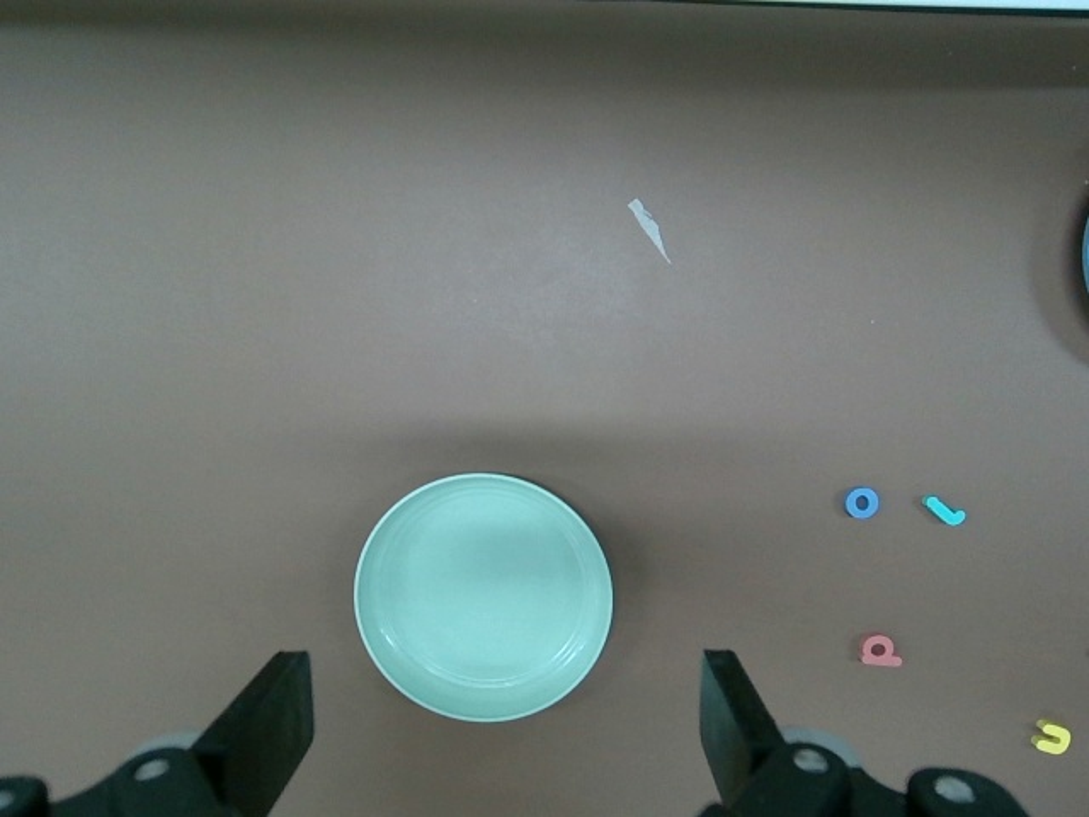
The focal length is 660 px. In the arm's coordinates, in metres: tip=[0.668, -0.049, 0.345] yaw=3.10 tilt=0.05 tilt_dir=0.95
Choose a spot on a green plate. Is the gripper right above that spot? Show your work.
Green plate: at (485, 596)
Going straight down, the gripper lands at: (549, 436)
Error right in the image ≈ -0.053 m
Error up in the image ≈ -0.126 m
Image right, in the arm's axes = (cos(yaw), sin(yaw)) = (cos(3.10), sin(3.10)) = (-0.999, 0.042)
Image up, in the arm's axes = (-sin(yaw), cos(yaw)) = (-0.042, -0.999)
Move = error right · image right + error up · image up = -0.053 · (-0.999, 0.042) + (-0.126) · (-0.042, -0.999) = (0.058, 0.124) m
Goal = tip + move = (0.668, -0.049) + (0.058, 0.124) = (0.726, 0.075) m
Distance to move = √(0.058² + 0.124²) = 0.137 m
Lined up (within 0.02 m)? 0.137 ≥ 0.02, so no
